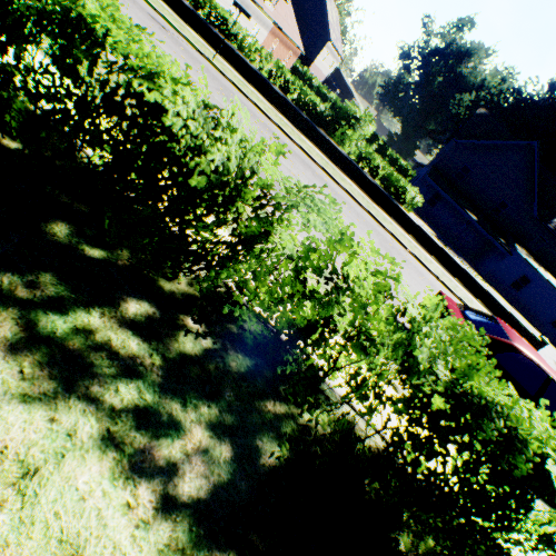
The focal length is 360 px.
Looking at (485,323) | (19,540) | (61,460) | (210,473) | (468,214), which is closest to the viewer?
(19,540)

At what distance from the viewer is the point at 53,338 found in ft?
9.11

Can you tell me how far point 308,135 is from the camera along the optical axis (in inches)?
723

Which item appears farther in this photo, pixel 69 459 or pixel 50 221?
pixel 50 221

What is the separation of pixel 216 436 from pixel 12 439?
141cm

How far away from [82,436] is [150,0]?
19668mm

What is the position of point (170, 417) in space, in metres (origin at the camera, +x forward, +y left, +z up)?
(2.93, 0.85, -1.12)

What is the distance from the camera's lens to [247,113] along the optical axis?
11.6 feet

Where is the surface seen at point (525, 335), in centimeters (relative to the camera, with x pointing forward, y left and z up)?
(1790, -1285, -297)

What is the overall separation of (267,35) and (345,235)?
39806mm

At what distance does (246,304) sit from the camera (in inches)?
178

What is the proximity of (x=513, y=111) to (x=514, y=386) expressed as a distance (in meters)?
49.3

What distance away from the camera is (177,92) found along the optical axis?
3.05 m

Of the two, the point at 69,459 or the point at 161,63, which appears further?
the point at 161,63

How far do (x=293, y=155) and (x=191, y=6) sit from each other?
13366 millimetres

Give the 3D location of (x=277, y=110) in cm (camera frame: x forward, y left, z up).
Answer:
(1819, -1, 864)

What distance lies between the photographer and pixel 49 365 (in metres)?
2.62

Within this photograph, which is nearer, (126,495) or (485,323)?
(126,495)

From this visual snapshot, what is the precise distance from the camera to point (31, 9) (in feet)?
10.5

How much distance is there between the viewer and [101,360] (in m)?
2.89

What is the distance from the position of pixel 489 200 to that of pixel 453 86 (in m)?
47.7

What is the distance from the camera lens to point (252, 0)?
2908 centimetres

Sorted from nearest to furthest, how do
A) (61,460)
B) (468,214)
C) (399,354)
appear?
(61,460), (399,354), (468,214)
